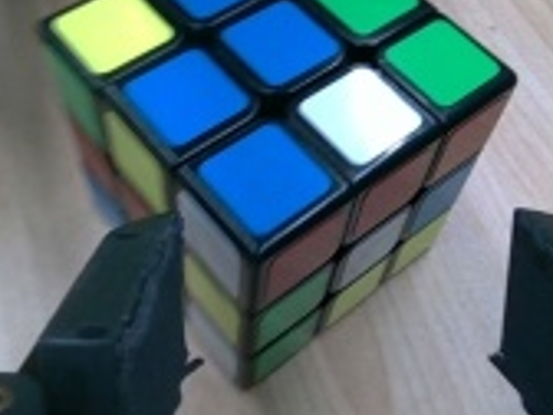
What depth would a depth sensor at the camera report for the spot at pixel (x=248, y=327)? A rough figure will do. approximately 0.11 m
How much further from the lens than the spot at pixel (x=192, y=136) is the spot at pixel (x=426, y=41)? A rough figure will do. approximately 0.02 m
If I'm looking through this camera, how far away is the spot at pixel (x=350, y=225)? A rough figure will do. approximately 0.11 m
Distance of the spot at pixel (x=41, y=31) from the lens? A rough figure will do. approximately 0.11 m
How far does the spot at pixel (x=350, y=47) lie from the point of view of this shot? A rough figure will do. approximately 0.12 m
What's the z-distance of the spot at pixel (x=93, y=116) from the camera? A rough figure will do. approximately 0.11 m
